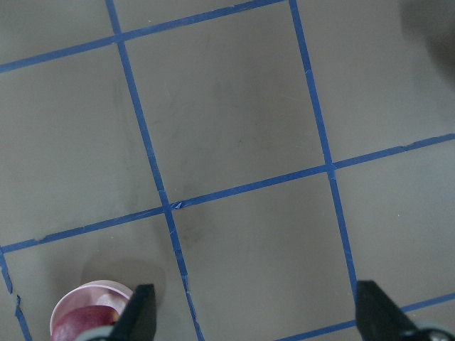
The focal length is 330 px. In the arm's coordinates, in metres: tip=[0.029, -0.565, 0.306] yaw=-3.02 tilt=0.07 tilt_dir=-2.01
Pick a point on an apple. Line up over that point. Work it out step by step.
Apple: at (87, 317)
Spot straight below the gripper: (231, 204)
Offset right in the picture ≈ -0.184 m
Offset up in the picture ≈ -0.130 m
Picture right, in the arm's axes = (cos(yaw), sin(yaw)) = (cos(-3.02), sin(-3.02)) = (-0.993, -0.121)
Picture up, in the arm's axes = (-sin(yaw), cos(yaw)) = (0.121, -0.993)
Move = offset right × picture right + offset up × picture up = -0.184 × (-0.993, -0.121) + (-0.130) × (0.121, -0.993) = (0.167, 0.151) m
Goal = tip + move = (0.029, -0.565) + (0.167, 0.151) = (0.196, -0.414) m
Distance to move = √(0.167² + 0.151²) = 0.225 m
Already lined up (within 0.02 m)? 0.225 ≥ 0.02, so no
